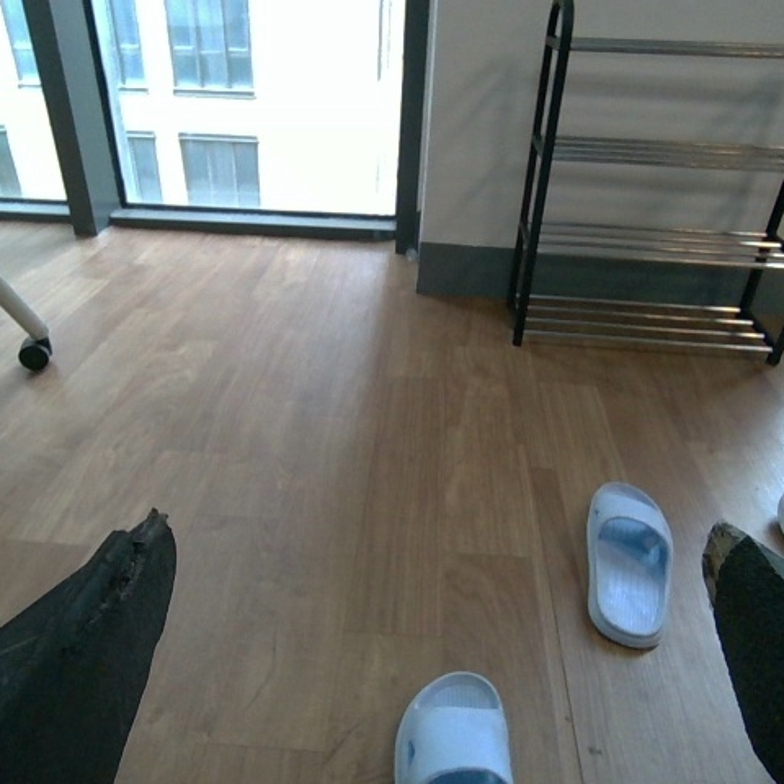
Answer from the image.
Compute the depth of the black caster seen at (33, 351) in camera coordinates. Approximately 115.0 cm
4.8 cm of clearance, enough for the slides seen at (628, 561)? No
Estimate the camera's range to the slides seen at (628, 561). Approximately 73.7 cm
